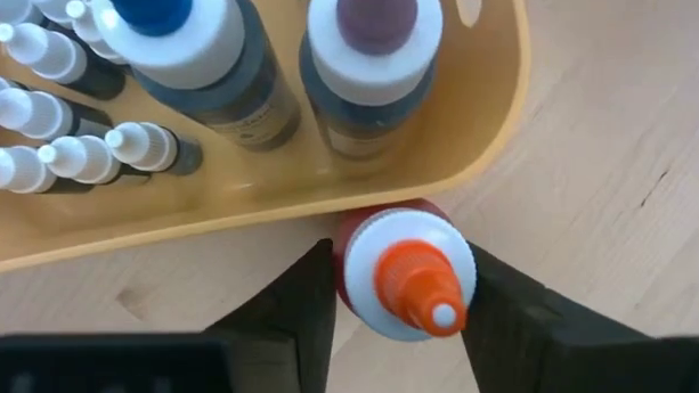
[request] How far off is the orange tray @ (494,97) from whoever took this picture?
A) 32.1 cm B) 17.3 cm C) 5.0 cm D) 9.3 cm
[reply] D)
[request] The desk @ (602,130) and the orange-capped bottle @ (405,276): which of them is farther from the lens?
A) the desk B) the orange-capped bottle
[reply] A)
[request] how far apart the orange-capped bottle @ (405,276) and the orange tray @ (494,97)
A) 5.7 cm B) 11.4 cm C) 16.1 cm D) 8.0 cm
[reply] A)
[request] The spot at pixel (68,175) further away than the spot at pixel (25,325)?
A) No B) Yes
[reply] A)
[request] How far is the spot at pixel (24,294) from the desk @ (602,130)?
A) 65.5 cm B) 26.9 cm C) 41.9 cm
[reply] B)
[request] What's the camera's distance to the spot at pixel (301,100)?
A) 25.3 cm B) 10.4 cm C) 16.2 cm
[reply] C)
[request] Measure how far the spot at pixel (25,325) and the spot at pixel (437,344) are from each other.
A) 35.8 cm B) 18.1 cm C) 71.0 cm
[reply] B)
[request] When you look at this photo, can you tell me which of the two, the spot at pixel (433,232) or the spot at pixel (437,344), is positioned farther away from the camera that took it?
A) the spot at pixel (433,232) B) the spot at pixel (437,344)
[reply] B)
